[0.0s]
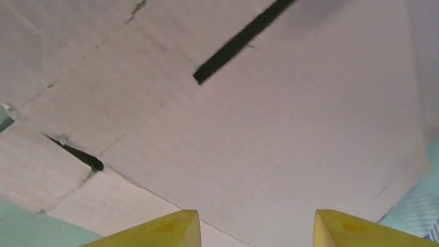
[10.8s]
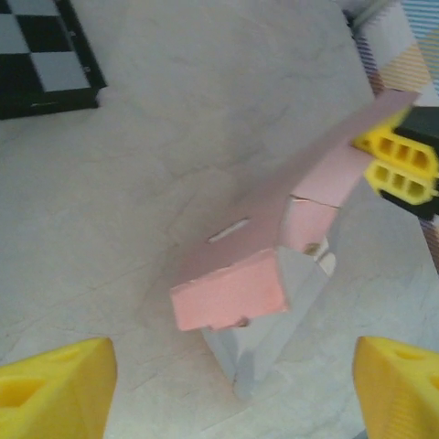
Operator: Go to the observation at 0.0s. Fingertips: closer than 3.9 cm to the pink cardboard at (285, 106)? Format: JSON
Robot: {"estimate": false}
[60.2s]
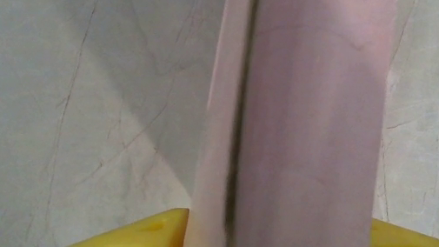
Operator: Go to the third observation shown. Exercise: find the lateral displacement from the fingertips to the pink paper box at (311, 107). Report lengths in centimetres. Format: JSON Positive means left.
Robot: {"left_cm": -0.9}
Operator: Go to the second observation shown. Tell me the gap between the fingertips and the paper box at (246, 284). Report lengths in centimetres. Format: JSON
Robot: {"estimate_cm": 10.5}
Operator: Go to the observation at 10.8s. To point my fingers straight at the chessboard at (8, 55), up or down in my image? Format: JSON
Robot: {"estimate": "up"}
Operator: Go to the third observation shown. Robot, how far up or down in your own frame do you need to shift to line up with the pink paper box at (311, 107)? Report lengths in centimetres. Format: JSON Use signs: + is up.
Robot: {"up_cm": 4.5}
